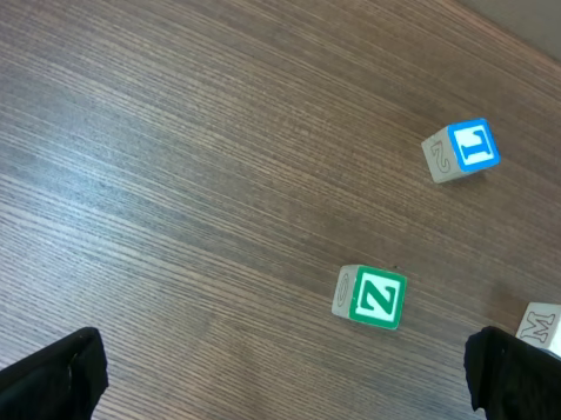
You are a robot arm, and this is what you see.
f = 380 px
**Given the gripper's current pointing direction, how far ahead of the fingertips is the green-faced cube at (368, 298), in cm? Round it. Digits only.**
10

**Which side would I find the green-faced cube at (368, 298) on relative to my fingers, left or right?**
right

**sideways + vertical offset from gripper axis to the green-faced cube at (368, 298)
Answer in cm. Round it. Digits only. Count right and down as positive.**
(4, 6)

